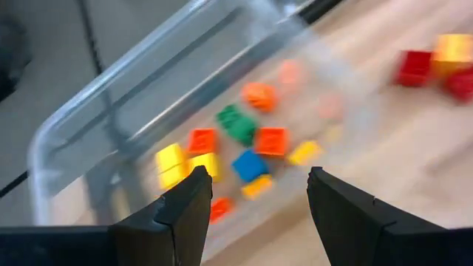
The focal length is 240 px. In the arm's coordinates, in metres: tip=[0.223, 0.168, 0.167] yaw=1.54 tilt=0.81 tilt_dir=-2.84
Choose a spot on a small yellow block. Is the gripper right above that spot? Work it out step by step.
Small yellow block: pixel (309, 150)
Where the gripper would land: (301, 212)
Error right in the image ≈ 0.017 m
Error up in the image ≈ 0.059 m
Image right, in the arm's axes = (cos(yaw), sin(yaw)) = (cos(1.54), sin(1.54)) = (0.031, 1.000)
Image up, in the arm's axes = (-sin(yaw), cos(yaw)) = (-1.000, 0.031)
Move = error right · image right + error up · image up = 0.017 · (0.031, 1.000) + 0.059 · (-1.000, 0.031) = (-0.058, 0.019) m
Goal = tip + move = (0.223, 0.168) + (-0.058, 0.019) = (0.165, 0.187) m
Length of the move = √((-0.058)² + 0.019²) = 0.061 m
Lined up (within 0.02 m)? 0.061 ≥ 0.02, so no
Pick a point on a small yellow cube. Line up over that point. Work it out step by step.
Small yellow cube: pixel (452, 55)
Where the gripper would land: (301, 212)
Error right in the image ≈ 0.164 m
Error up in the image ≈ 0.138 m
Image right, in the arm's axes = (cos(yaw), sin(yaw)) = (cos(1.54), sin(1.54)) = (0.031, 1.000)
Image up, in the arm's axes = (-sin(yaw), cos(yaw)) = (-1.000, 0.031)
Move = error right · image right + error up · image up = 0.164 · (0.031, 1.000) + 0.138 · (-1.000, 0.031) = (-0.133, 0.168) m
Goal = tip + move = (0.223, 0.168) + (-0.133, 0.168) = (0.090, 0.336) m
Length of the move = √((-0.133)² + 0.168²) = 0.214 m
Lined up before moving (within 0.02 m)? 0.214 ≥ 0.02, so no
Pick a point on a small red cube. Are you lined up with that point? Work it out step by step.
Small red cube: pixel (412, 76)
Where the gripper would land: (301, 212)
Error right in the image ≈ 0.131 m
Error up in the image ≈ 0.129 m
Image right, in the arm's axes = (cos(yaw), sin(yaw)) = (cos(1.54), sin(1.54)) = (0.031, 1.000)
Image up, in the arm's axes = (-sin(yaw), cos(yaw)) = (-1.000, 0.031)
Move = error right · image right + error up · image up = 0.131 · (0.031, 1.000) + 0.129 · (-1.000, 0.031) = (-0.125, 0.135) m
Goal = tip + move = (0.223, 0.168) + (-0.125, 0.135) = (0.098, 0.303) m
Length of the move = √((-0.125)² + 0.135²) = 0.184 m
Lined up (within 0.02 m)? 0.184 ≥ 0.02, so no
